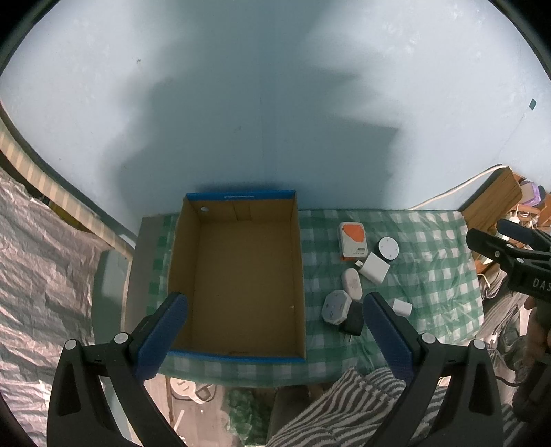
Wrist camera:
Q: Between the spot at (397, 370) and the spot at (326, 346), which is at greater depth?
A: spot at (326, 346)
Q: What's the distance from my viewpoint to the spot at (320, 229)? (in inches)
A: 20.1
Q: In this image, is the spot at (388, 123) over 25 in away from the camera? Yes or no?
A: No.
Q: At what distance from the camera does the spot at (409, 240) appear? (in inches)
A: 19.5
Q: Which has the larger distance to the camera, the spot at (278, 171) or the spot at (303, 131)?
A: spot at (278, 171)
